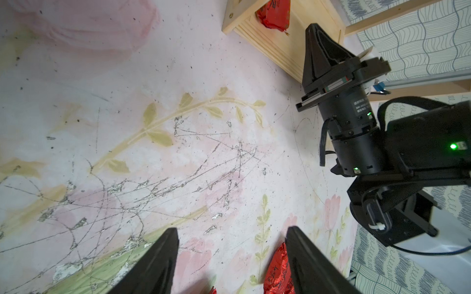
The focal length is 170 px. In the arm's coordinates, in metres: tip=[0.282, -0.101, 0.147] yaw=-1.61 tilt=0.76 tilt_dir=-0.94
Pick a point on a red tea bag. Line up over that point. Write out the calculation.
Red tea bag: pixel (273, 13)
Going straight down, the gripper lands at: (168, 185)
Gap right in the picture ~ 0.124 m
Gap up in the picture ~ 0.210 m
Picture right, in the arm's axes = (cos(yaw), sin(yaw)) = (cos(-1.61), sin(-1.61)) = (-0.039, -0.999)
Picture up, in the arm's axes = (-sin(yaw), cos(yaw)) = (0.999, -0.039)
Move = gap right * picture right + gap up * picture up = 0.124 * (-0.039, -0.999) + 0.210 * (0.999, -0.039) = (0.205, -0.132) m
Target = tip + move = (0.282, -0.101) + (0.205, -0.132) = (0.487, -0.233) m
Length of the move = sqrt(0.205**2 + (-0.132)**2) = 0.244 m
Lined up already (within 0.02 m)? 0.244 >= 0.02, so no
